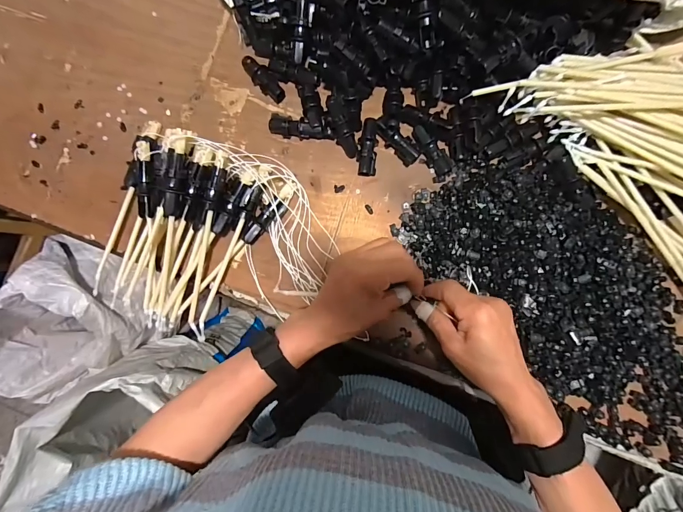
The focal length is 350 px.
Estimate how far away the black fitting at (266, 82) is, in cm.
44.8
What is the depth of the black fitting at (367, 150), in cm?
42.9
